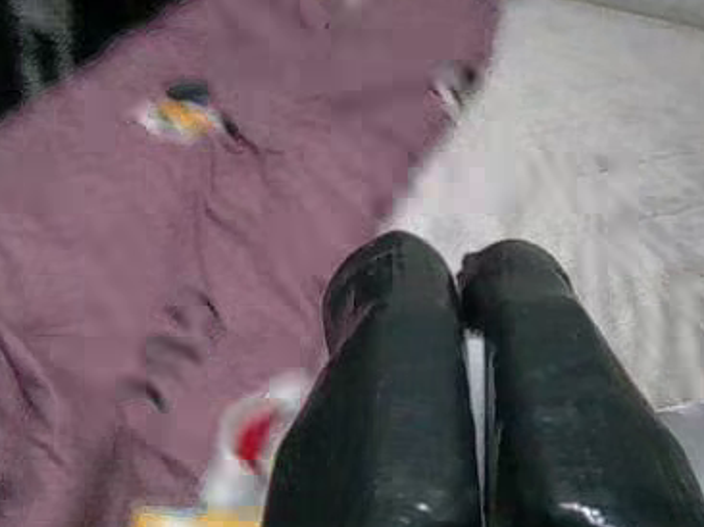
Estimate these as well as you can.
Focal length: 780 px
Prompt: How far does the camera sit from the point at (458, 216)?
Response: Approximately 71.6 cm.

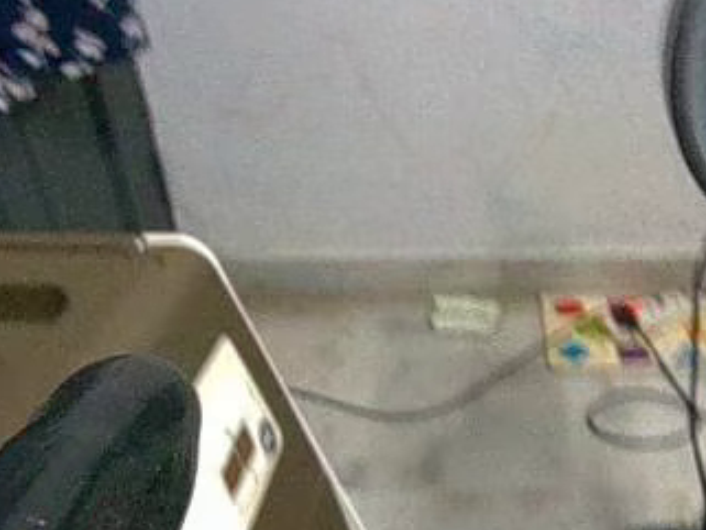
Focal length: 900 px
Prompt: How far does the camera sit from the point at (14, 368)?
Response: Approximately 29.7 cm.

